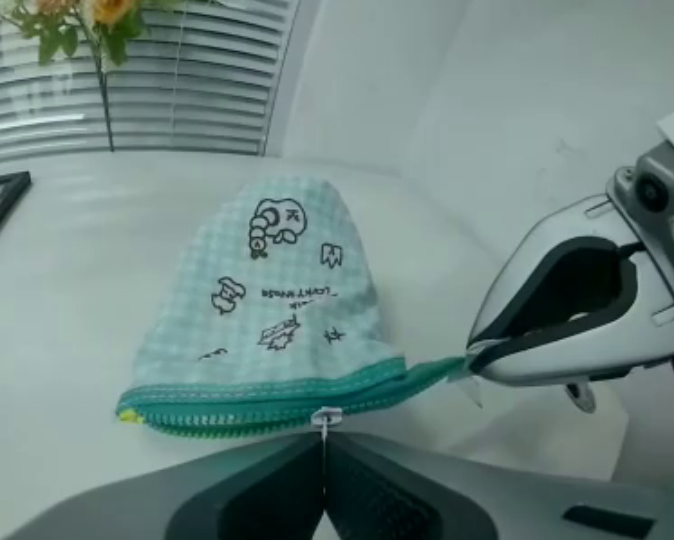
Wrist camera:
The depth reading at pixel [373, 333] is 0.165 metres.
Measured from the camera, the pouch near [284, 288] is 0.169 metres away.
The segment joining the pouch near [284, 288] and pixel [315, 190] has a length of 0.073 metres.
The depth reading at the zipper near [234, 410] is 0.110 metres.
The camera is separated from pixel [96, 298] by 0.153 metres.
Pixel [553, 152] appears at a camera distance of 0.336 metres.
